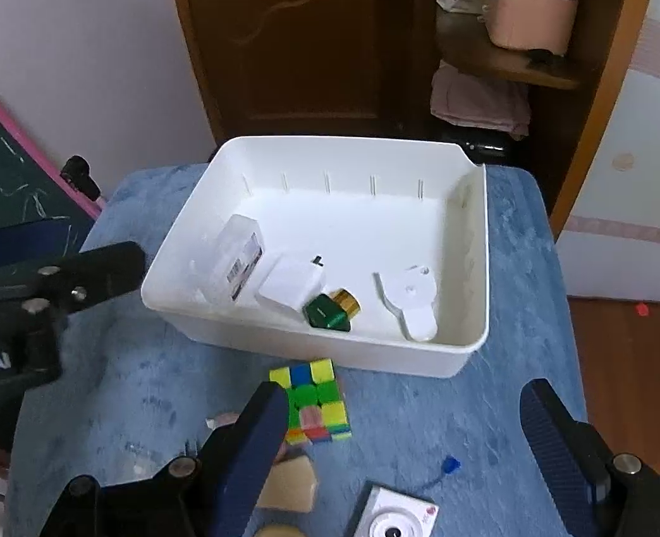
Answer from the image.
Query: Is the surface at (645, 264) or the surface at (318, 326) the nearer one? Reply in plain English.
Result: In the comparison between the surface at (645, 264) and the surface at (318, 326), the closer to the camera is the surface at (318, 326).
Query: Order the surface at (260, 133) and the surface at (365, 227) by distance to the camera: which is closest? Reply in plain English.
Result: Checking the surface at (260, 133) against the surface at (365, 227), the one with less depth is the surface at (365, 227).
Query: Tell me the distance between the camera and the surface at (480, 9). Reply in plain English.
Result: The depth of the surface at (480, 9) is 80.2 centimeters.
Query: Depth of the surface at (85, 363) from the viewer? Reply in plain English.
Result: The depth at the surface at (85, 363) is 39.9 centimeters.
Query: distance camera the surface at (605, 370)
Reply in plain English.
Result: The z-distance from the camera to the surface at (605, 370) is 89.7 centimeters.
